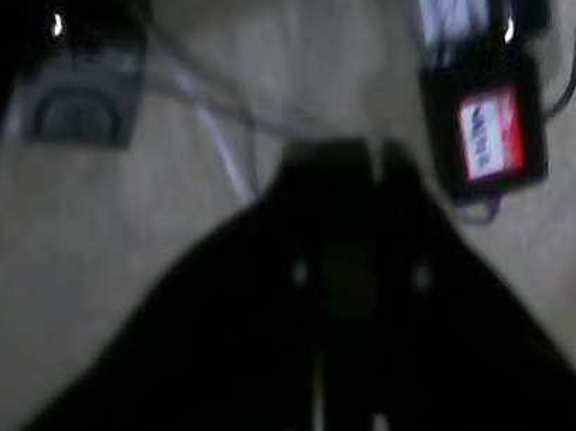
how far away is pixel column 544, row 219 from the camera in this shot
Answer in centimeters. 80.1 centimeters from the camera.
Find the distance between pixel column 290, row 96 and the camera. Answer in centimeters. About 68.6 centimeters.
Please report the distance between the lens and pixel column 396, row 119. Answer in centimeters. 70.4 centimeters.
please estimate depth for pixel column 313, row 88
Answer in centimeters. Estimated at 68.4 centimeters.
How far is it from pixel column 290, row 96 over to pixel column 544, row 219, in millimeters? Approximately 313 millimeters.
